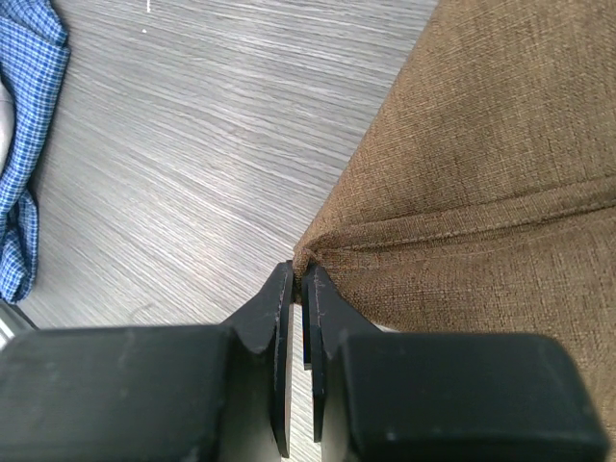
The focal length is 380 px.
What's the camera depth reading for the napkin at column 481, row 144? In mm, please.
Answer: 148
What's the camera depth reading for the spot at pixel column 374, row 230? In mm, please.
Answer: 161
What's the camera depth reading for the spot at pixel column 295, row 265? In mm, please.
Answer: 146
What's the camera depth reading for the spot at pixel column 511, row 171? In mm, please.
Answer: 148
